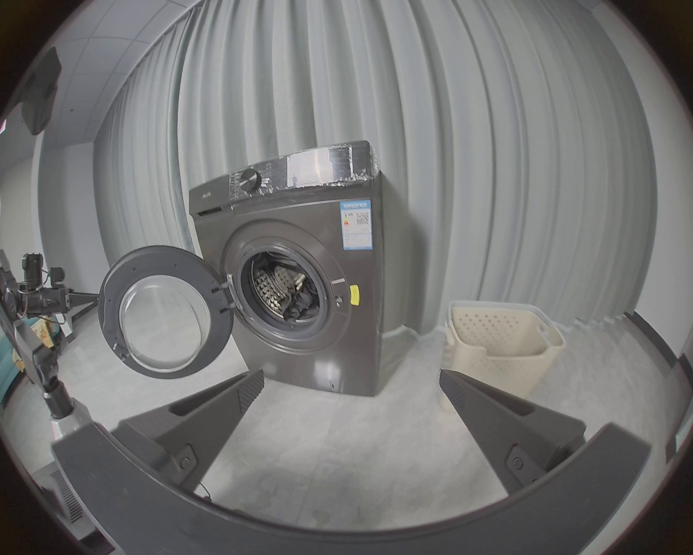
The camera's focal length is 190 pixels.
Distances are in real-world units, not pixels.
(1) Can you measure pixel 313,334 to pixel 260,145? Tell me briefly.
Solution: Straight line: 91.5 centimeters.
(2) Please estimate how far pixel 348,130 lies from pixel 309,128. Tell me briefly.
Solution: Straight line: 21.0 centimeters.
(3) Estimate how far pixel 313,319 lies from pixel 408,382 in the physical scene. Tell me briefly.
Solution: approx 49.0 centimeters
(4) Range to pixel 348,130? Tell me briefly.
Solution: Somewhere near 70.0 centimeters.
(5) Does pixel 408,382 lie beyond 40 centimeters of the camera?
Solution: Yes.
